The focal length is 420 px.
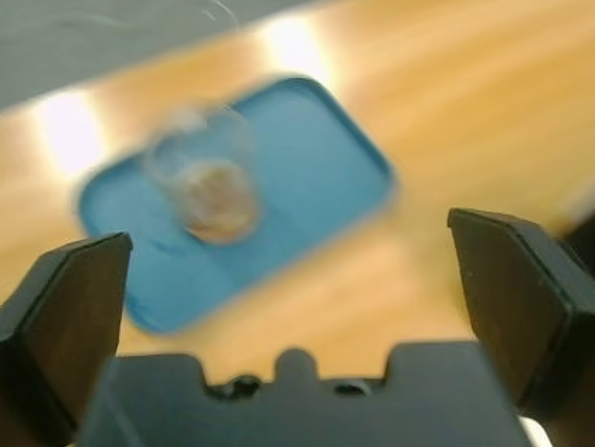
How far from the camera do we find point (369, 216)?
0.343 m

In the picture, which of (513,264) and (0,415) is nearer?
(0,415)

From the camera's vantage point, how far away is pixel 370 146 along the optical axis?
0.364 meters

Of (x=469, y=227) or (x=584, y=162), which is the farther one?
(x=584, y=162)

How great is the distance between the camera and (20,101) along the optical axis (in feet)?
4.599

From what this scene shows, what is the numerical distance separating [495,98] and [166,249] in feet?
1.045

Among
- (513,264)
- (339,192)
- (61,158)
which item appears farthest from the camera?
(61,158)

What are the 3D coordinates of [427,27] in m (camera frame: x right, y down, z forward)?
(0.128, -0.192, 0.441)

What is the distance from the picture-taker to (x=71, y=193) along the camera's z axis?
1.189 feet

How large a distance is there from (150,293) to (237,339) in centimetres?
7.7

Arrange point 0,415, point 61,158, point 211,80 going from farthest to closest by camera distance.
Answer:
point 211,80
point 61,158
point 0,415

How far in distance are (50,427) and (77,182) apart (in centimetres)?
33.2

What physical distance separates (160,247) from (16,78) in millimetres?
1492

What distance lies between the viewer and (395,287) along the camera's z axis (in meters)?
0.318

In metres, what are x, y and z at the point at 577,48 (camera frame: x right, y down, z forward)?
(0.265, -0.164, 0.422)

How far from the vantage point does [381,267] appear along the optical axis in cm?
32.6

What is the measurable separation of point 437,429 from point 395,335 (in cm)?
26.7

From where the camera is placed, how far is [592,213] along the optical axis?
277 millimetres

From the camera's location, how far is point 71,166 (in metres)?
0.375

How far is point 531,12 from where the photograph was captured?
0.447 m

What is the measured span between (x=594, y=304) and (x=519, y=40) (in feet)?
1.428

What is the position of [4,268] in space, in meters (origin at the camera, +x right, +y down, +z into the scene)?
(-0.237, 0.036, 0.331)
